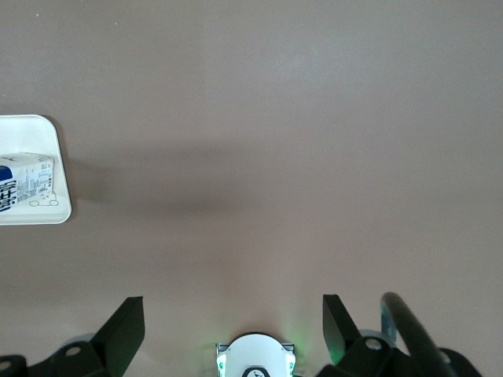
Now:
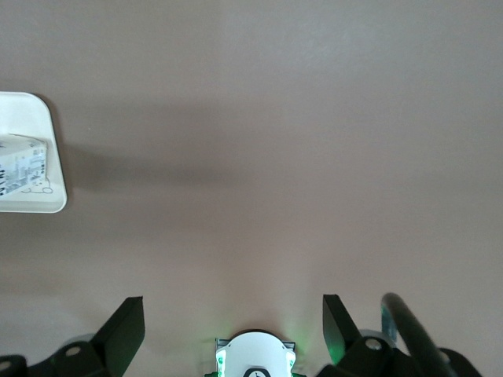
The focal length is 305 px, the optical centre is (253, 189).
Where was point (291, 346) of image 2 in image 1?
[290, 349]
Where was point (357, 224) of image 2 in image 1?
[342, 220]
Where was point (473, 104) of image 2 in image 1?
[436, 102]
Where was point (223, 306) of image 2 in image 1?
[221, 310]
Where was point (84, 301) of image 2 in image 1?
[88, 310]
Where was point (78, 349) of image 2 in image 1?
on the gripper
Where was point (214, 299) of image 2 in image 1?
[212, 303]
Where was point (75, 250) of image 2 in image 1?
[79, 260]
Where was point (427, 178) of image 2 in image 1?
[403, 173]
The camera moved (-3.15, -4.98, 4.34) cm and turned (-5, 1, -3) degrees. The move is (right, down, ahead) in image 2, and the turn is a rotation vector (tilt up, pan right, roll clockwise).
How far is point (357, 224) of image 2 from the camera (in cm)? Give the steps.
Same point in image 1: (342, 220)
Lens distortion: small
Corrected for the turn = (342, 220) rotated by (5, -1, 3) degrees = (335, 198)
Parallax in y = 198 - 224 = -26 px
Pixels from centre = 198 - 189 = 9 px
Depth = (focal length * move down - pixels from centre * move ahead) / parallax = (305 * (-4.98) - 9 * 4.34) / (-26) = (-1518.9 - 39.06) / (-26) = -1557.96 / (-26) = 59.9 cm
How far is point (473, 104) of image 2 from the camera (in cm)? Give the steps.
Same point in image 1: (436, 102)
Lens distortion: small
Corrected for the turn = (436, 102) rotated by (5, -1, 3) degrees = (439, 83)
Parallax in x = 439 - 473 = -34 px
Pixels from centre = 439 - 253 = 186 px
Depth = (focal length * move right - pixels from centre * move ahead) / parallax = (305 * (-3.15) - 186 * 4.34) / (-34) = (-960.75 - 807.24) / (-34) = -1767.99 / (-34) = 52.0 cm
